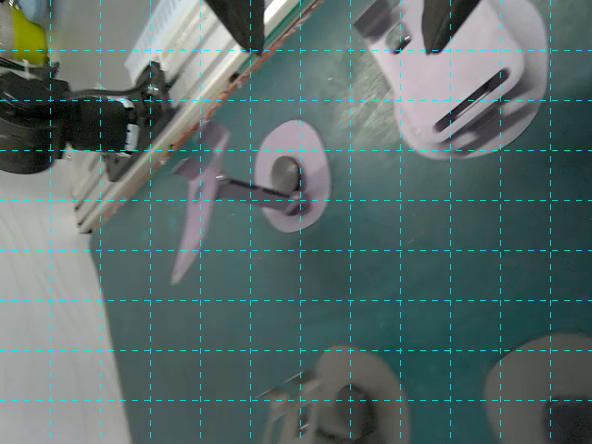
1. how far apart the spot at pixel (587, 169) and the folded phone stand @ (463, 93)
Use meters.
approx. 0.066m
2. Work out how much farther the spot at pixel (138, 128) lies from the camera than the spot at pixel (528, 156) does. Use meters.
approx. 0.285m
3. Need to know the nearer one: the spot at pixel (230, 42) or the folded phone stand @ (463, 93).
the folded phone stand @ (463, 93)
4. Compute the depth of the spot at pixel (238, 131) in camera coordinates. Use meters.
approx. 0.306m
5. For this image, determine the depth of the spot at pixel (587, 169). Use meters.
approx. 0.128m
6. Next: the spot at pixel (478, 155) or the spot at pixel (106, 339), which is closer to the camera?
the spot at pixel (478, 155)
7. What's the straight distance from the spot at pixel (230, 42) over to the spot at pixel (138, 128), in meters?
approx. 0.191m
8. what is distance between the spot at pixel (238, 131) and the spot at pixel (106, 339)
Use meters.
approx. 0.500m
